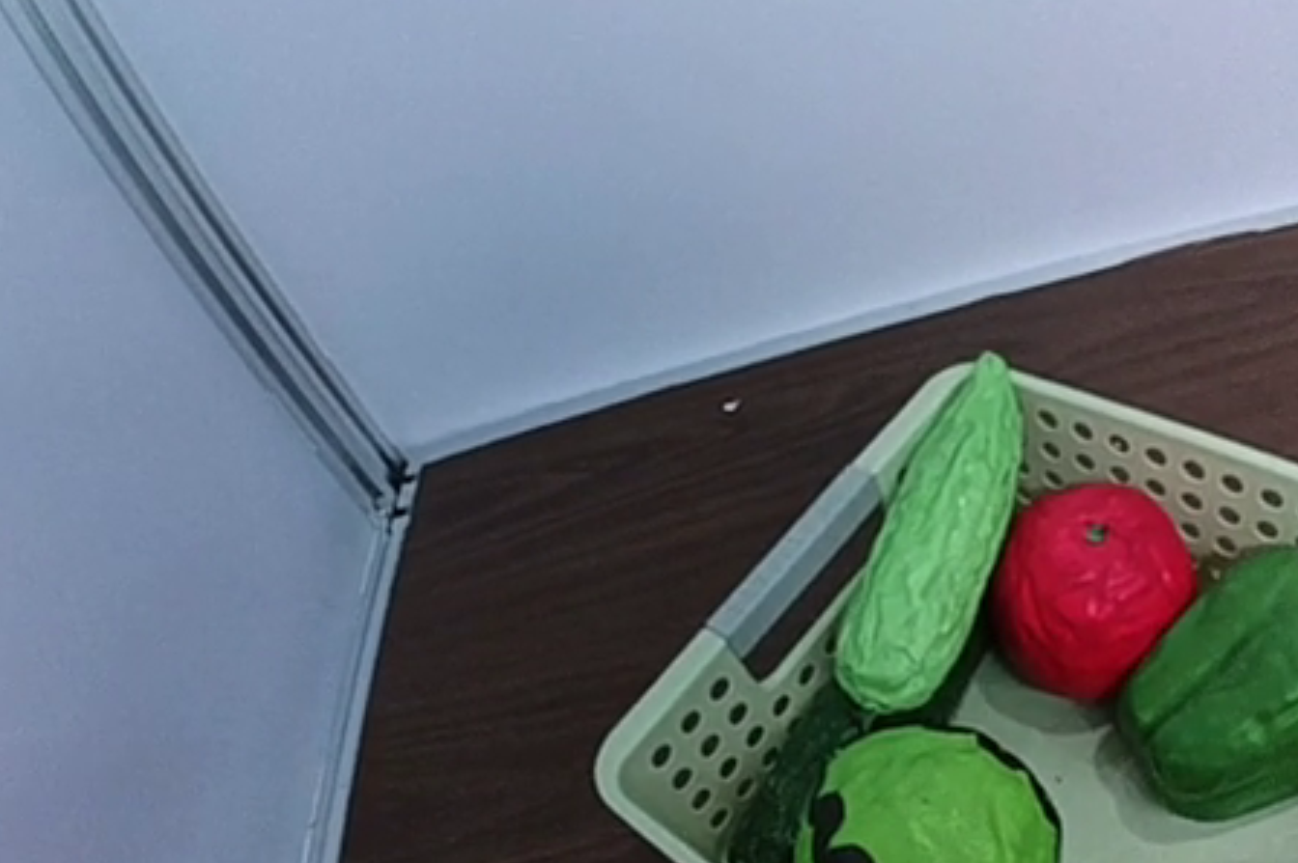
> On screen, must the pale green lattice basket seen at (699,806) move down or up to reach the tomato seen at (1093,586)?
up
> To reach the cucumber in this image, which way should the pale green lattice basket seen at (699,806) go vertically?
up
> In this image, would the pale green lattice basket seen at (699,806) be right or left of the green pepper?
left
